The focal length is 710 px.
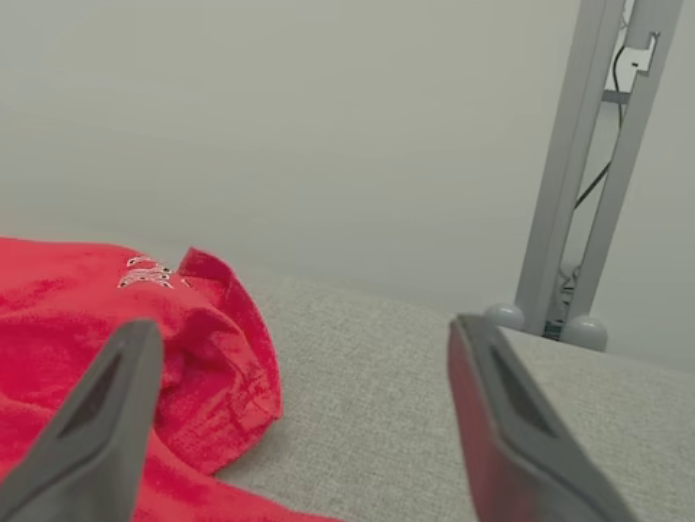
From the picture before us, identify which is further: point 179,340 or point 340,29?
point 340,29

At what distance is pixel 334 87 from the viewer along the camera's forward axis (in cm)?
66.4

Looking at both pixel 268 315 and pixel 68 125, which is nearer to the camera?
pixel 268 315

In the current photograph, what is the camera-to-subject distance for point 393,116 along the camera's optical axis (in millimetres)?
662

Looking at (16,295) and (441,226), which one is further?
(441,226)

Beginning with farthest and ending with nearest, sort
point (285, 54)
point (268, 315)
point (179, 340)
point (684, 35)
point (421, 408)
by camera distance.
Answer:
point (285, 54)
point (684, 35)
point (268, 315)
point (421, 408)
point (179, 340)

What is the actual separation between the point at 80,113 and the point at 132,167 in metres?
0.08

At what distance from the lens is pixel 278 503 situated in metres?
0.26

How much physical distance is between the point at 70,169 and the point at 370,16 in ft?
1.26

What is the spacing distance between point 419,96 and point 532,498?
597mm

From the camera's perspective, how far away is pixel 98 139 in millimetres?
757

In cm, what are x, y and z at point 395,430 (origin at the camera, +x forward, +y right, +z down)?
(30.6, 1.9, 7.0)

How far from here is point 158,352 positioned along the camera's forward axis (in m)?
0.10

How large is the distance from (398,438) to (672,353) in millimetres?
474

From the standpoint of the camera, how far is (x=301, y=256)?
74.7 cm

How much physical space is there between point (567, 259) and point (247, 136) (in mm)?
327

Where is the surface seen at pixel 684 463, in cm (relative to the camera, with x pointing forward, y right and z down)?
(31.8, 14.1, 8.5)

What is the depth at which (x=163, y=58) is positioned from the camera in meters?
0.70

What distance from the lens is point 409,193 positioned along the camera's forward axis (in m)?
0.69

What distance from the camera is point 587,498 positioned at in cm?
7.6

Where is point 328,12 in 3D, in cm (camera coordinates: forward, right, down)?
(63.7, -1.7, -22.4)

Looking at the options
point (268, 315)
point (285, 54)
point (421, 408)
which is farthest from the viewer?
point (285, 54)

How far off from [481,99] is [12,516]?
60.9 centimetres
